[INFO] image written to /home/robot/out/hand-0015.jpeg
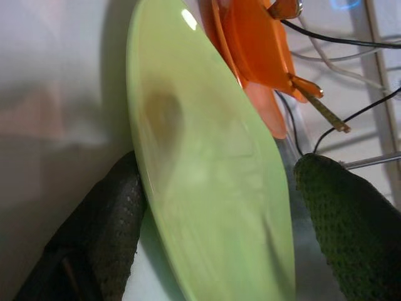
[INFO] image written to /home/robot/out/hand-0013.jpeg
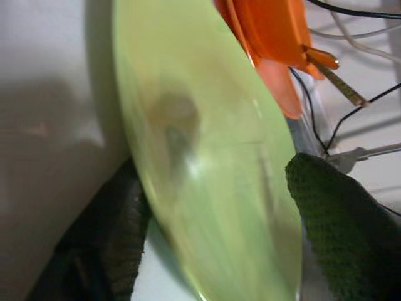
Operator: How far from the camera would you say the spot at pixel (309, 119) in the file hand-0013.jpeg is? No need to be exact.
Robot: Roughly 508 mm.
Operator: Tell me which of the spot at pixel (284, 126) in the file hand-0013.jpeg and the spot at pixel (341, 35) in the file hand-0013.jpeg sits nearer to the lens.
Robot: The spot at pixel (284, 126) in the file hand-0013.jpeg is closer to the camera.
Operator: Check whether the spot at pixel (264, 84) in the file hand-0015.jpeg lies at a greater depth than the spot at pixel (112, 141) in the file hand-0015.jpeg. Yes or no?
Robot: yes
